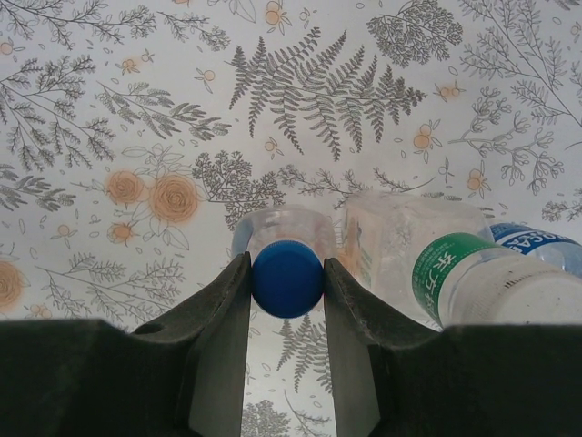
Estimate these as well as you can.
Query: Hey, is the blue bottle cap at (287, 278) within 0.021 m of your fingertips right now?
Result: Yes
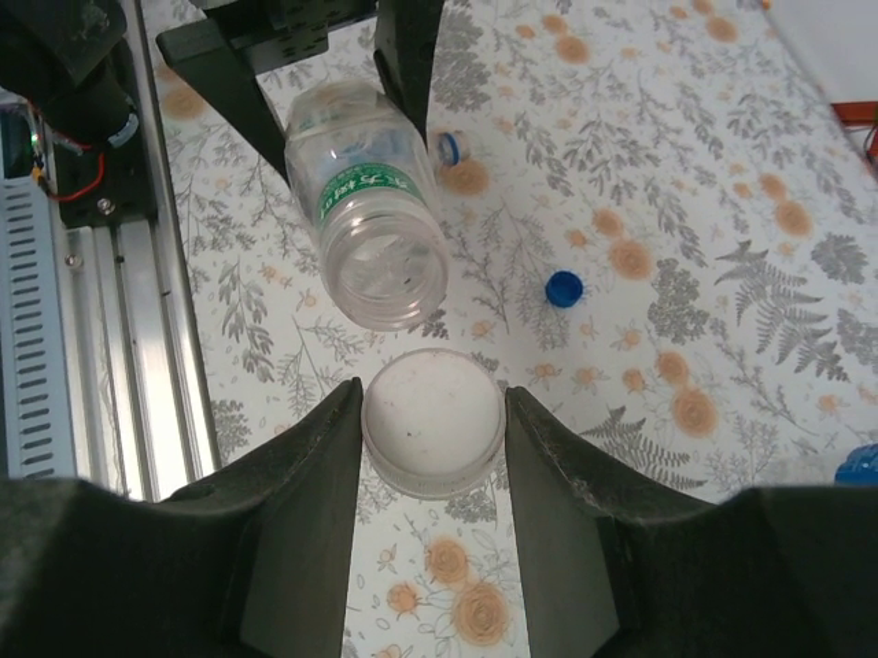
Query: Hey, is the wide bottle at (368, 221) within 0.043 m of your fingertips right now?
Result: No
